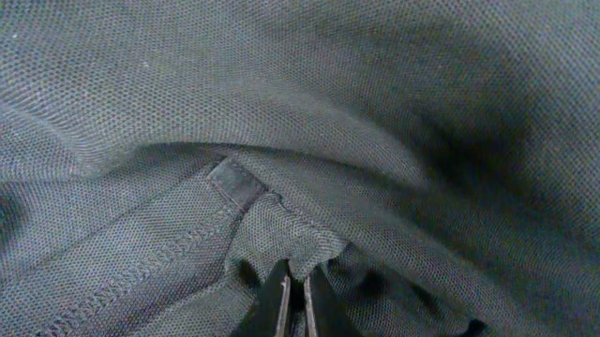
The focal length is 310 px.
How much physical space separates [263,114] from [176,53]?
2.8 cm

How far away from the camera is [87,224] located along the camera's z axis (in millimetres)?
94

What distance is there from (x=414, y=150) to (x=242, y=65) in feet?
0.190

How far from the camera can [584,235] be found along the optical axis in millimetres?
90

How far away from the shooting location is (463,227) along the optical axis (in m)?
0.098

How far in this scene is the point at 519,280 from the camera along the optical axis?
96 mm

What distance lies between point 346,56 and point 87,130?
0.225ft

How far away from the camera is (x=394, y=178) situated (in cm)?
9.6

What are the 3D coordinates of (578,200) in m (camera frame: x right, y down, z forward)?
(0.078, 0.009, 0.084)

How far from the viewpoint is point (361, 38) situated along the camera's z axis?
8.1 centimetres

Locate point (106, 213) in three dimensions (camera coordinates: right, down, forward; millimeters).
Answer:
(-62, 14, 96)

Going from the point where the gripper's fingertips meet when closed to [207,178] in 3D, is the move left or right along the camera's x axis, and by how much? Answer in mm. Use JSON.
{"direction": "left", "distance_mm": 30}

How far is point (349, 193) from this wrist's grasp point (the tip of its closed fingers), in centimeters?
3.1

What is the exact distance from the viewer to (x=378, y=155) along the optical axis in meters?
0.092

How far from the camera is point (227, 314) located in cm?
9.7

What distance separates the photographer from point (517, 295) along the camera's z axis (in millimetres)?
95

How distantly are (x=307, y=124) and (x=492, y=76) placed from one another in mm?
51

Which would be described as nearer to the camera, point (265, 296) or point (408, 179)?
point (265, 296)

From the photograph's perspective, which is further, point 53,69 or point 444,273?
point 444,273

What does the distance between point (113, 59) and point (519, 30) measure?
0.098m

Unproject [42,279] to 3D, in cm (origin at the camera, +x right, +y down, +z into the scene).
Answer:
(-7.7, 3.3, 8.9)

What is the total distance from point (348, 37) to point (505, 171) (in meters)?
0.063

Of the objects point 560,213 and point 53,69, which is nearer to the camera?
point 53,69

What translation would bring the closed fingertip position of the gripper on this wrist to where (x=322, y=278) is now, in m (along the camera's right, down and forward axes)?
(0.007, -0.005, -0.015)
